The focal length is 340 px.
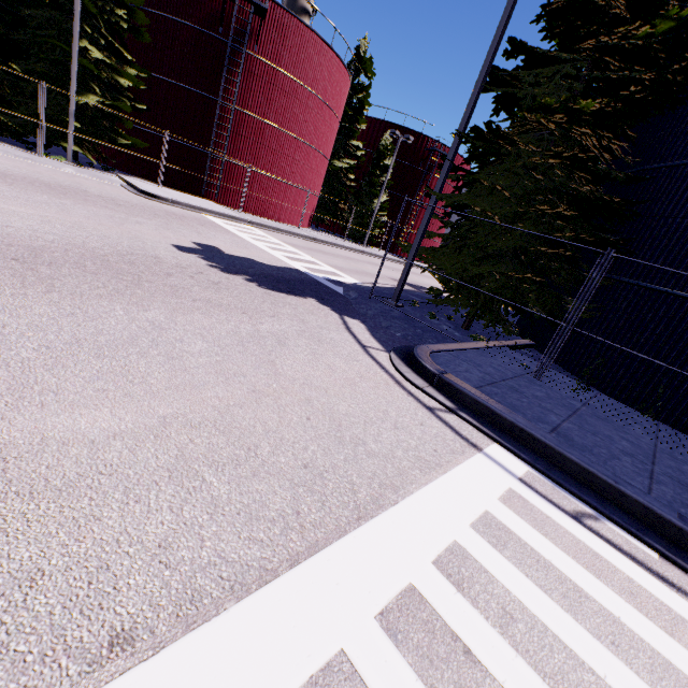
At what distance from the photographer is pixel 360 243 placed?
3619cm

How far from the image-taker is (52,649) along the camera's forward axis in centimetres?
156

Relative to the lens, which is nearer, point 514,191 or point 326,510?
point 326,510

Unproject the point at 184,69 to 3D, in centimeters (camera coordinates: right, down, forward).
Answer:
(-969, -1668, 2089)

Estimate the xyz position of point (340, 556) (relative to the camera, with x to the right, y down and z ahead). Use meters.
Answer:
(-0.03, 1.52, 2.46)

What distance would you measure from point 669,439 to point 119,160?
30.5 m

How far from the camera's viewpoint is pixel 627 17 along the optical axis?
8.28 m

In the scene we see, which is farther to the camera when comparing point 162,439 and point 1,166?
point 1,166

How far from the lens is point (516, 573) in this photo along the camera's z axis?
2.84m

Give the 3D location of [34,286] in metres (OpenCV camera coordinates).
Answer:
(-4.18, -0.78, 4.66)

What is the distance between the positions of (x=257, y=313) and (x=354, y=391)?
2767 millimetres

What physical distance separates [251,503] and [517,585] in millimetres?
2208

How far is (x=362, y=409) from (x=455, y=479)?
138 centimetres

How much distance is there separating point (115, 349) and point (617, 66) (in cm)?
1189

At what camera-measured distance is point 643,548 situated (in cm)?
373

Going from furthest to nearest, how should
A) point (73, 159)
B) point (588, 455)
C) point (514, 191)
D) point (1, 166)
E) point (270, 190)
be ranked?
1. point (270, 190)
2. point (73, 159)
3. point (1, 166)
4. point (514, 191)
5. point (588, 455)

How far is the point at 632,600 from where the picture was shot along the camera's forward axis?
9.81 feet

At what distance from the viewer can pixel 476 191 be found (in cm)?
1013

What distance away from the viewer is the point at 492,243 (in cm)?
985

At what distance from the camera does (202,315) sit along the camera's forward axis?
562 cm

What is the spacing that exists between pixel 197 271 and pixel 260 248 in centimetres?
606

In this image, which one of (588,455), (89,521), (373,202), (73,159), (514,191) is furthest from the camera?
(373,202)

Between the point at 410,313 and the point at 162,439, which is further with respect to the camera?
the point at 410,313
